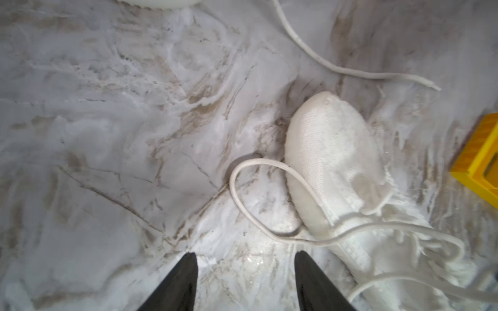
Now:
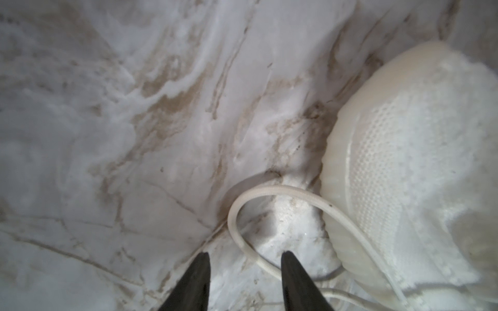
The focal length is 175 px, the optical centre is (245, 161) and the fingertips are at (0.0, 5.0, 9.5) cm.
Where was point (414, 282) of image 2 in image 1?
[337, 215]
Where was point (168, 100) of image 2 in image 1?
[202, 107]
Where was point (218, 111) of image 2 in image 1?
[228, 115]
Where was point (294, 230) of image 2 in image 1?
[270, 194]
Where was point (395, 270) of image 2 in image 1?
[326, 207]
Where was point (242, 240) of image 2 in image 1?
[237, 198]
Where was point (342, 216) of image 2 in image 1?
[295, 172]
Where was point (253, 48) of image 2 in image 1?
[249, 87]
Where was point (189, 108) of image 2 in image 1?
[213, 112]
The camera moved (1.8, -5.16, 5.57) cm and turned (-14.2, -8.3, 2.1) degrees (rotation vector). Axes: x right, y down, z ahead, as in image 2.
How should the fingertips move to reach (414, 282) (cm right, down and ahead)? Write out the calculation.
Match in image 1: (337, 215)
Lens distortion: small
Without the rotation = (337, 215) rotated by (14.2, 8.3, -2.1) degrees = (369, 169)
Disparity in y = 169 - 282 = -113 px
Pixels from centre = 169 - 161 = 8 px
Depth = (focal length * move down - pixels from centre * move ahead) / disparity = (175 * (-5.16) - 8 * 5.57) / (-113) = (-903 - 44.56) / (-113) = -947.56 / (-113) = 8.4 cm
Right of the camera ≈ 8.1 cm
Down from the camera ≈ 5.4 cm
Offset = (right, down, depth) - fingertips = (8.1, 5.4, 8.4) - (0.0, 5.0, 9.5) = (8.1, 0.4, -1.1) cm
Between the fingers? no
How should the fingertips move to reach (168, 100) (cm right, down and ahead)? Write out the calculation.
Match in image 1: (202, 107)
Lens distortion: small
Without the rotation = (202, 107) rotated by (14.2, 8.3, -2.1) degrees = (222, 58)
Disparity in x = 222 - 168 = 54 px
Pixels from centre = 222 - 245 = -23 px
Depth = (focal length * move right - pixels from centre * move ahead) / disparity = (175 * 1.8 - (-23) * 5.57) / 54 = (315 - (-128.11)) / 54 = 443.11 / 54 = 8.2 cm
Right of the camera ≈ -3.6 cm
Down from the camera ≈ -2.7 cm
Offset = (right, down, depth) - fingertips = (-3.6, -2.7, 8.2) - (0.0, 5.0, 9.5) = (-3.6, -7.7, -1.3) cm
Between the fingers? no
